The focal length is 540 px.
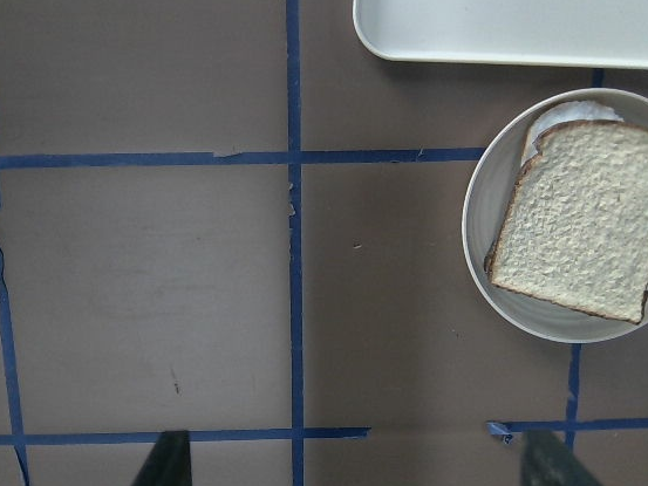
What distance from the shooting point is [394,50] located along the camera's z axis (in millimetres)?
423

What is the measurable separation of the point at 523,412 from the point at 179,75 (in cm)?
40.6

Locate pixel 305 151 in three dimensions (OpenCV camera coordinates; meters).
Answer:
(-0.015, -0.073, 0.435)

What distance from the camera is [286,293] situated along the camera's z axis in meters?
0.454

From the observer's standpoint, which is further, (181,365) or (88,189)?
(181,365)

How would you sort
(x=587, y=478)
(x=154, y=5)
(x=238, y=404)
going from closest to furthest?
(x=587, y=478)
(x=154, y=5)
(x=238, y=404)

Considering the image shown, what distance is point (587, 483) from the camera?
116mm

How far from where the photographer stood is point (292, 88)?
0.427 m

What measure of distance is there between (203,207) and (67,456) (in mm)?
252

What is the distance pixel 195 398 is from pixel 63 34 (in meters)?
0.312

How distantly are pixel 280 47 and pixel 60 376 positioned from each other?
0.328m

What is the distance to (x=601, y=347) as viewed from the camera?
0.478m

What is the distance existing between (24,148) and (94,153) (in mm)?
55

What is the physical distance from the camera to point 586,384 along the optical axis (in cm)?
48.2

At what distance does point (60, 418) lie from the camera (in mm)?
461

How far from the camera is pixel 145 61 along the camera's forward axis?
0.418 meters

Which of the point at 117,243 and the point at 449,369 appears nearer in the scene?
the point at 117,243

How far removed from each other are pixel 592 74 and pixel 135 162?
37.0cm

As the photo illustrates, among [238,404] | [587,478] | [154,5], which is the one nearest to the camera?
[587,478]

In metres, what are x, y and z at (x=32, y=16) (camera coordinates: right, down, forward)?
(-0.222, -0.172, 0.409)

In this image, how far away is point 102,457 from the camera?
18.47 inches

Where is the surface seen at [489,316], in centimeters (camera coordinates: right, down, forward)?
(14.1, 6.3, 46.7)

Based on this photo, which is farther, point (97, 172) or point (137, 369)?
point (137, 369)
